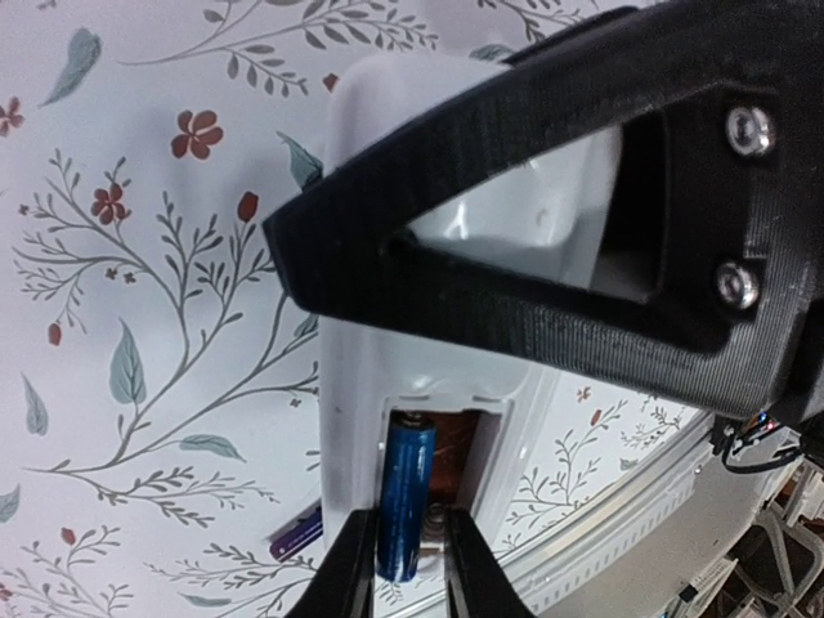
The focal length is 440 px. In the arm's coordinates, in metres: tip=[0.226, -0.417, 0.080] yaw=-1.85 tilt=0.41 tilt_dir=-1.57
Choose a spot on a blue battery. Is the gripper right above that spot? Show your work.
Blue battery: pixel (410, 443)
Spot straight below the gripper: (409, 529)
Error right in the picture ≈ 0.001 m
Error up in the picture ≈ 0.026 m
Picture right, in the arm's axes = (cos(yaw), sin(yaw)) = (cos(-1.85), sin(-1.85)) = (-0.276, -0.961)
Picture up, in the arm's axes = (-sin(yaw), cos(yaw)) = (0.961, -0.276)
Move = error right × picture right + error up × picture up = 0.001 × (-0.276, -0.961) + 0.026 × (0.961, -0.276) = (0.025, -0.008) m
Goal = tip + move = (0.226, -0.417) + (0.025, -0.008) = (0.251, -0.425) m
Length of the move = √(0.025² + (-0.008)²) = 0.026 m
Lined up (within 0.02 m)? 0.026 ≥ 0.02, so no
